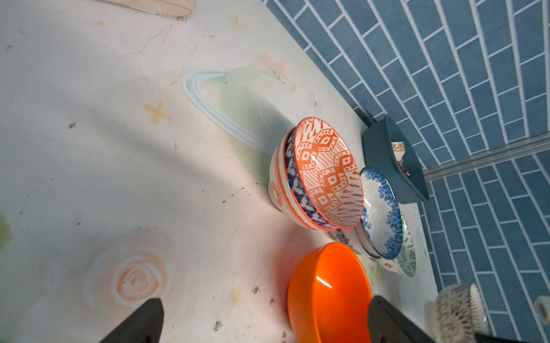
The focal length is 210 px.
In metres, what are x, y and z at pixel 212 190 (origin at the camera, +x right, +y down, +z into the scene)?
(-0.063, 0.018, 0.207)

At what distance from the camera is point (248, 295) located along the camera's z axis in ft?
0.650

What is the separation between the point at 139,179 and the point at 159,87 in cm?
9.0

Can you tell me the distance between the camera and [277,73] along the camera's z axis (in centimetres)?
37.4

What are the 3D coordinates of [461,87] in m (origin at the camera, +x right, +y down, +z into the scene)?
(0.478, -0.201, 0.581)

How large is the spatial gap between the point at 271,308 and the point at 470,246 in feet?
2.466

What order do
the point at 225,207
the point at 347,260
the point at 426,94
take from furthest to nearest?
the point at 426,94, the point at 347,260, the point at 225,207

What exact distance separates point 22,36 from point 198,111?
0.417ft

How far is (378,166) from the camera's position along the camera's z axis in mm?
506

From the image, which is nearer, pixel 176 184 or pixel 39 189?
pixel 39 189

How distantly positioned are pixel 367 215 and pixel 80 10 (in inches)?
15.25

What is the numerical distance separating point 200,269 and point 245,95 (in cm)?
21.0

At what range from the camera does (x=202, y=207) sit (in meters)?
0.193

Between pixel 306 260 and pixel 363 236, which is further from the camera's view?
pixel 363 236

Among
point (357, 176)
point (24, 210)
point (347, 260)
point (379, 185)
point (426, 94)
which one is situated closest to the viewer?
point (24, 210)

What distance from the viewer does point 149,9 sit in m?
0.217

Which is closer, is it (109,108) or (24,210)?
(24,210)

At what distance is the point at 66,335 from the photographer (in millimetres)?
110

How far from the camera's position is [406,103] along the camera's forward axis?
0.628m

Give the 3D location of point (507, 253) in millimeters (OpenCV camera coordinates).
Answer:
(637, 210, 607)

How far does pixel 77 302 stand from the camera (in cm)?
11.7

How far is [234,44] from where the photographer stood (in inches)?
12.20

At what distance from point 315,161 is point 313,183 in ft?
0.090
